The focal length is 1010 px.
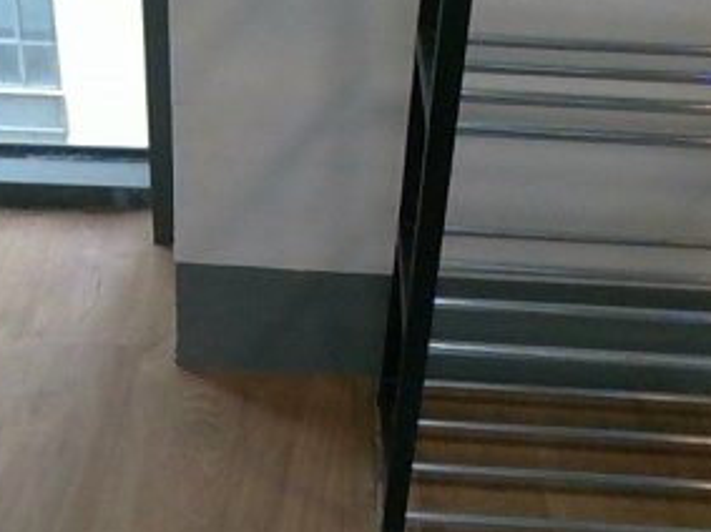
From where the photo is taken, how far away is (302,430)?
891 millimetres

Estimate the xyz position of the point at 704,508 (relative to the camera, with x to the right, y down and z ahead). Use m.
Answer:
(0.286, 0.199, 0.832)

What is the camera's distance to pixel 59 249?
1201 millimetres

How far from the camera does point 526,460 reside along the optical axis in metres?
0.879

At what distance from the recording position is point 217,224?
0.902 metres

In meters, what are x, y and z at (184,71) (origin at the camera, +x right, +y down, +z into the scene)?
(-0.140, -0.158, 0.821)

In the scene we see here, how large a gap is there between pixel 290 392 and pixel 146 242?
37.2cm

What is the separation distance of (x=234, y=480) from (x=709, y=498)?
39.3 centimetres

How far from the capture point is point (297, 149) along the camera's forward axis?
0.854m

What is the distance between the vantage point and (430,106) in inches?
23.08

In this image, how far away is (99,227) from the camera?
125.5 cm

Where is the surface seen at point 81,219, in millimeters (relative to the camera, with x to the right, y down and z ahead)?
(-350, -59, 1267)

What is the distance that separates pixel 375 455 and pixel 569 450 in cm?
17.4

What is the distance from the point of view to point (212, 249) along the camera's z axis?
0.916 m

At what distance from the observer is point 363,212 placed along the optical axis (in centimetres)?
88.5
